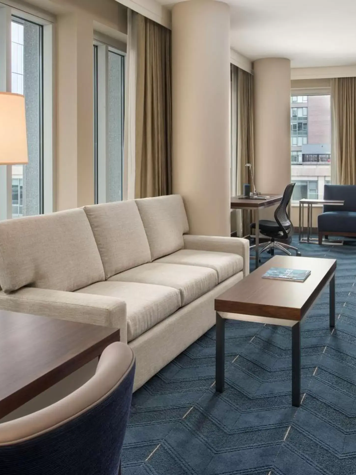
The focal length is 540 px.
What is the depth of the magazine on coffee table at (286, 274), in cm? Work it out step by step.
Edge pixels: (265, 272), (308, 276)
Real span ≈ 27.6 cm
Span in the image = √((308 - 265)² + (276 - 272)²) = 43 px
Distance = focal length × real span / span in the image = 540 × 27.6 / 43 = 346.6 cm
